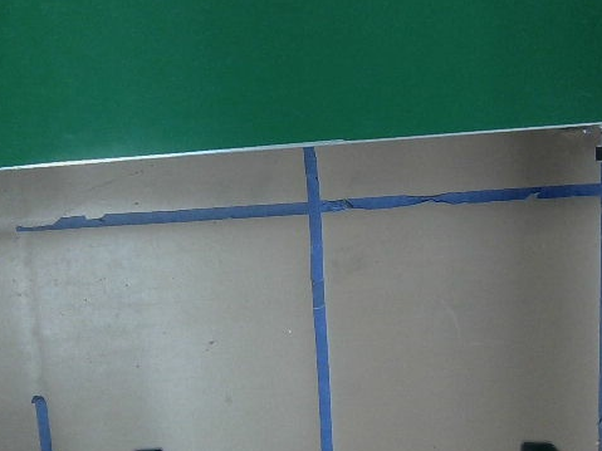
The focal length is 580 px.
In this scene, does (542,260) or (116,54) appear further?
(542,260)

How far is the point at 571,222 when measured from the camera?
0.483 m

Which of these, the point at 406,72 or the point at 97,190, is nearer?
the point at 406,72

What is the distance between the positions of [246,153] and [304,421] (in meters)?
0.235

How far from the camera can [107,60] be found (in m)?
0.403

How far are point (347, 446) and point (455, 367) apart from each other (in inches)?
4.58

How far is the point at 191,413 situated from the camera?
0.503 m

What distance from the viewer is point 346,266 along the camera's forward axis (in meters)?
0.489

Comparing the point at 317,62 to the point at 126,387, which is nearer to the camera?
the point at 317,62

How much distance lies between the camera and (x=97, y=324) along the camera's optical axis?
496 millimetres

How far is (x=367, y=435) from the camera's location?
1.650 feet

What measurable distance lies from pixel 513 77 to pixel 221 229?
0.818 ft

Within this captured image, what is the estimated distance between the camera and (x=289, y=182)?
0.483 metres

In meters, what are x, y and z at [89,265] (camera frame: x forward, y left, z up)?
(0.491, 0.178, -0.034)

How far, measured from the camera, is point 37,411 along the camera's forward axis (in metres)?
0.504

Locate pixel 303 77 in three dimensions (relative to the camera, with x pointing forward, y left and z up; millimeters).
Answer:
(401, -2, 101)

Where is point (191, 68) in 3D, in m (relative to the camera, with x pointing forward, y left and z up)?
(0.402, 0.075, 0.107)

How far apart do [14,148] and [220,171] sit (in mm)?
153

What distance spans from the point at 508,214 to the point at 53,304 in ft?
1.278

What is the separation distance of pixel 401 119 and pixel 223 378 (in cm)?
26.4

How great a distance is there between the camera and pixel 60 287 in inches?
19.42
